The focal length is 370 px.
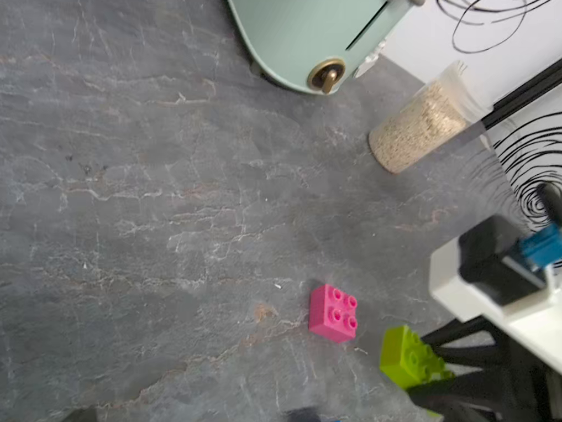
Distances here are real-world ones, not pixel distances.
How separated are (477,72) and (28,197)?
0.805 meters

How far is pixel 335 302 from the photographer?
0.290 m

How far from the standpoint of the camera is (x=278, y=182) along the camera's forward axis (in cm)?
33.8

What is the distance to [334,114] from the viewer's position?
45.3 cm

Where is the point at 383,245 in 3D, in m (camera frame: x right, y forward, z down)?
(0.108, 0.397, 0.034)

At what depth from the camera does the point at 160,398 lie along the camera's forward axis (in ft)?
0.663

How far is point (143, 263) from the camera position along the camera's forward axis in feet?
0.749

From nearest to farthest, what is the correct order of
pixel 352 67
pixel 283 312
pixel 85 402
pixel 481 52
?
pixel 85 402 → pixel 283 312 → pixel 352 67 → pixel 481 52

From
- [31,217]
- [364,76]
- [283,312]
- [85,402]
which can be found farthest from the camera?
[364,76]

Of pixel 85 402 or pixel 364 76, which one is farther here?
pixel 364 76

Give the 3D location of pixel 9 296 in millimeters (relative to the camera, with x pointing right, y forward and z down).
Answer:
(-136, 180, 40)

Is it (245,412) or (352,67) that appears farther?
(352,67)

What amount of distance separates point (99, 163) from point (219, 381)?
151mm

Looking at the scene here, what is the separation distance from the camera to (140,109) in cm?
27.7

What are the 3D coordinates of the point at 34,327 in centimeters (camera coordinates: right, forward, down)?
(-12.4, 18.1, 5.5)

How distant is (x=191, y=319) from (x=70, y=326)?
0.225 feet

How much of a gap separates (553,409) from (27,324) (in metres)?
0.273

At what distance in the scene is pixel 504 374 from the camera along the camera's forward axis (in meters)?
0.222

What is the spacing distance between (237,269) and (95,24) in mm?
211

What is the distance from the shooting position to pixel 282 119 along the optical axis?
0.381m

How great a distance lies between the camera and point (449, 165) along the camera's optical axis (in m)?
0.602

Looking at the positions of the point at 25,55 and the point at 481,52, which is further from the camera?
the point at 481,52

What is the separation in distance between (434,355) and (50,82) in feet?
1.080
